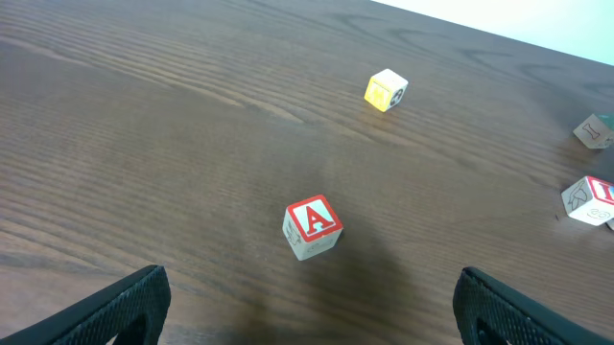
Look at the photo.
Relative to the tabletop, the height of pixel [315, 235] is 3.0cm.
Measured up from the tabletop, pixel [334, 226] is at 2.9cm.
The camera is 21.0cm above the tabletop.
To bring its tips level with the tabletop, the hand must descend 11.5cm.
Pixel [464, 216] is 0.0cm above the tabletop.
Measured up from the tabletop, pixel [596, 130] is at 1.9cm.
